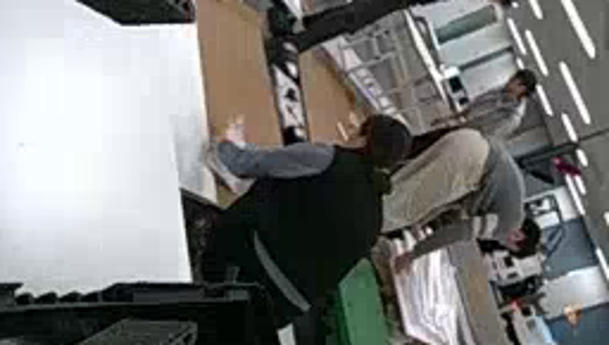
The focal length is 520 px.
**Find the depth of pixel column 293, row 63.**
3.5 metres

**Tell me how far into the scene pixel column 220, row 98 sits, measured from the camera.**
2.3 metres

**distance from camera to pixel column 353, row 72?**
4.5 metres

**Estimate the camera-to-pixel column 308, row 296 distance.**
1.8 metres

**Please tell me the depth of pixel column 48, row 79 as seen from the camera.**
0.5 metres

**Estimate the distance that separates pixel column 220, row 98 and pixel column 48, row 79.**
1.8 metres

